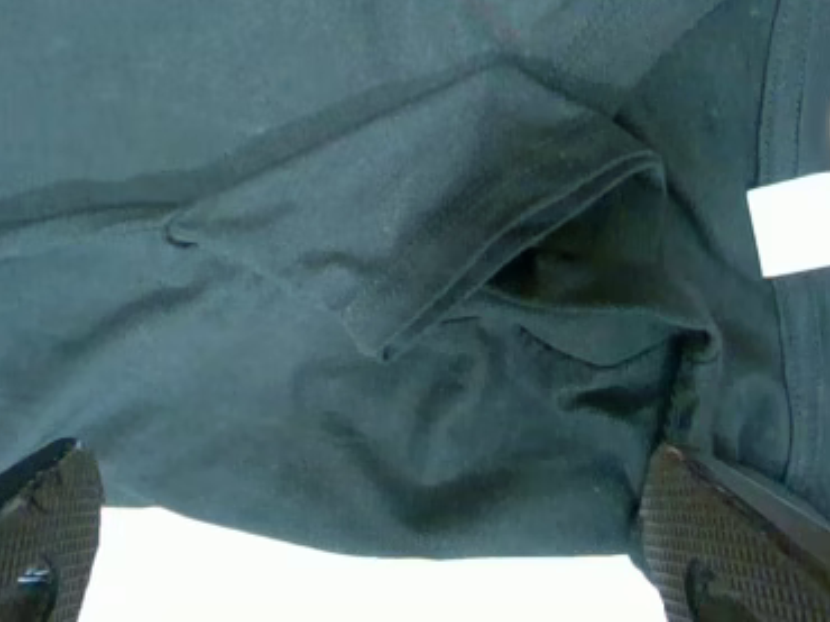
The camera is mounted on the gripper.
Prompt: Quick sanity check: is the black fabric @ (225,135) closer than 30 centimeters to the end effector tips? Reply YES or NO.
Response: YES

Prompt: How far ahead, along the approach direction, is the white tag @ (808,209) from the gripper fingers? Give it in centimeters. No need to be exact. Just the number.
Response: 13

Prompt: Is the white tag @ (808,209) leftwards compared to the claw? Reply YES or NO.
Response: NO

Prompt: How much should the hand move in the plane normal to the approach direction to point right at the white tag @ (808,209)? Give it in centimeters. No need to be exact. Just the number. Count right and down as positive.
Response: 13, 2

